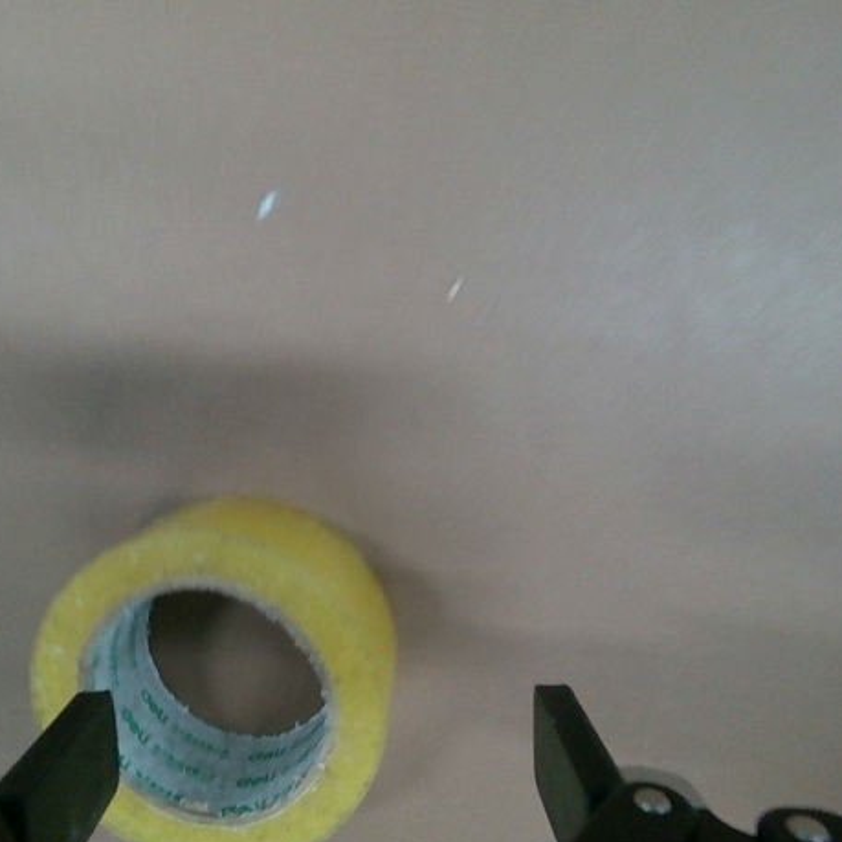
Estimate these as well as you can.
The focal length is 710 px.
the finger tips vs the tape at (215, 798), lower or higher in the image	higher
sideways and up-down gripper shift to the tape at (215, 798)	left by 3.7 centimeters, down by 5.4 centimeters
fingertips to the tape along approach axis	4.4 centimeters
